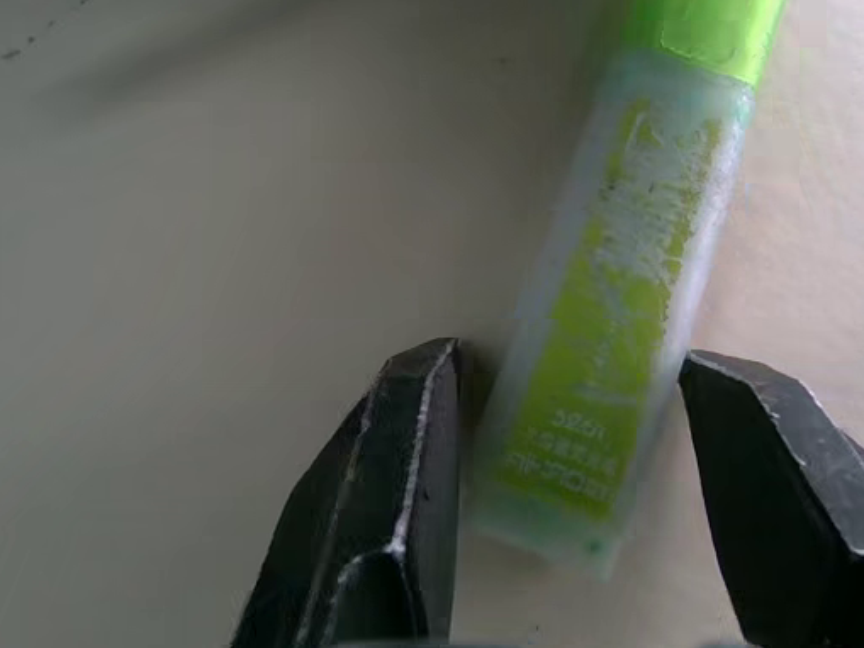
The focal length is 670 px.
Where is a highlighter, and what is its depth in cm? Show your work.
Location: (639, 241)
Opposite edges: (559, 201), (712, 252)
Apparent size = sqrt((712 - 559)**2 + (252 - 201)**2) = 161 px
True size ~ 2.3 cm
Depth = focal length * true size / apparent size = 670 * 2.3 / 161 = 9.6 cm
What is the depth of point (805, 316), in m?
0.108
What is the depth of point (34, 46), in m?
0.112
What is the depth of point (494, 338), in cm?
10.4
